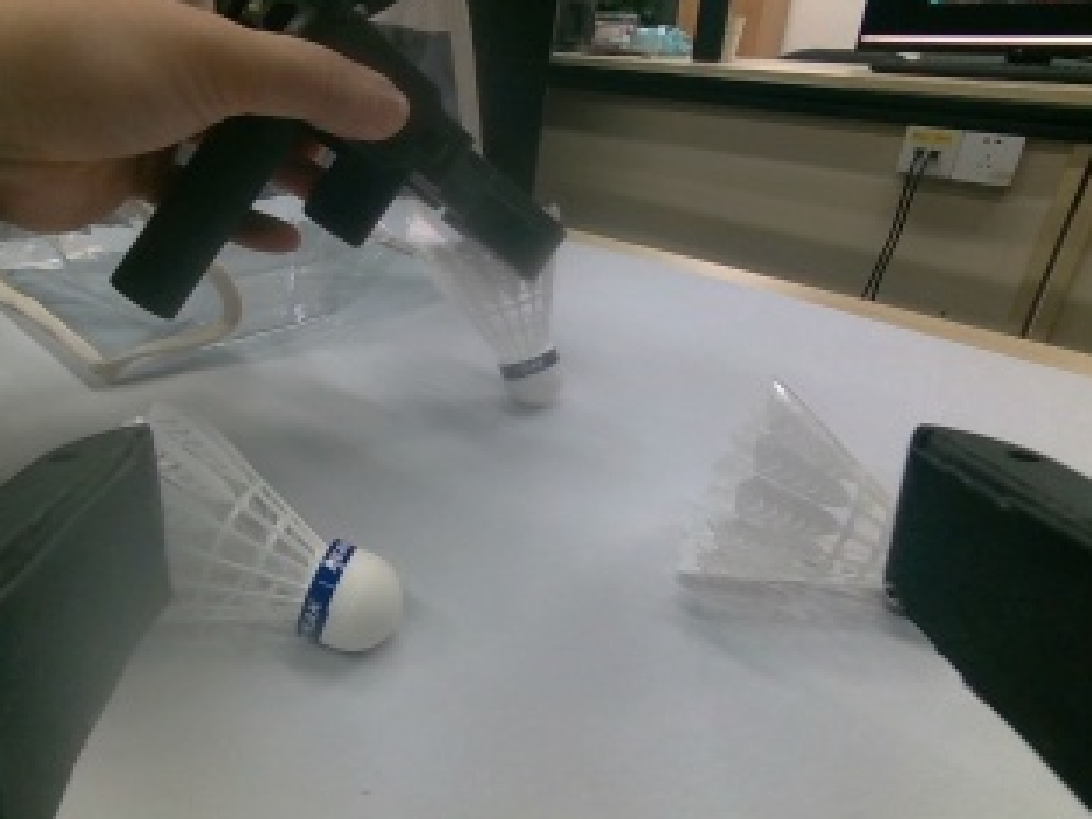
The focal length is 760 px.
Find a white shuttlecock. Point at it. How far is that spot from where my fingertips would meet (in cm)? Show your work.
Where the fingertips would meet: pixel (513, 445), depth ≈ 11.2 cm
White shuttlecock: pixel (257, 568), depth ≈ 19.0 cm
Ahead = object depth - fingertip depth = 19.0 - 11.2 = 7.8 cm
Right of the fingertips ≈ -5.8 cm
Down from the fingertips ≈ 3.5 cm
Straight-line distance = √(ahead² + right² + down²) = √(7.8² + (-5.8)² + 3.5²) = 10.3 cm
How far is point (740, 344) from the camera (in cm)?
39.6
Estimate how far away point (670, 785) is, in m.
0.166
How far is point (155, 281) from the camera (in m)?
0.245
